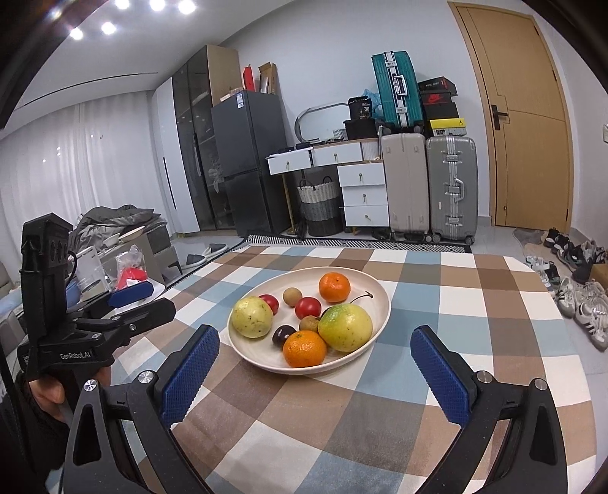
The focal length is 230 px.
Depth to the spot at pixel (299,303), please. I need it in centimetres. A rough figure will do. About 32 cm.
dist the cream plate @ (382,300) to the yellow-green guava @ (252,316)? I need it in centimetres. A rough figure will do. About 18 cm.
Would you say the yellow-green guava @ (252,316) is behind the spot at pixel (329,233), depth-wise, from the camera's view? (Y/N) N.
